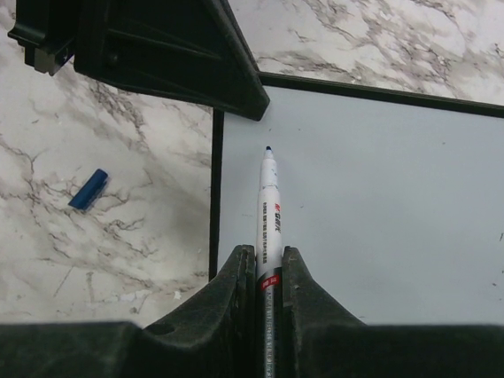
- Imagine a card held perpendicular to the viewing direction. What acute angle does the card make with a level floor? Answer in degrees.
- 20 degrees
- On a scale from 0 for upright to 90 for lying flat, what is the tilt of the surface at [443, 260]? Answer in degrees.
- 35 degrees
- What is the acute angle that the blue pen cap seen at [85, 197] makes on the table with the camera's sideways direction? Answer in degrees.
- 58 degrees
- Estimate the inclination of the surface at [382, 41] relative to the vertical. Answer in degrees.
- 90 degrees
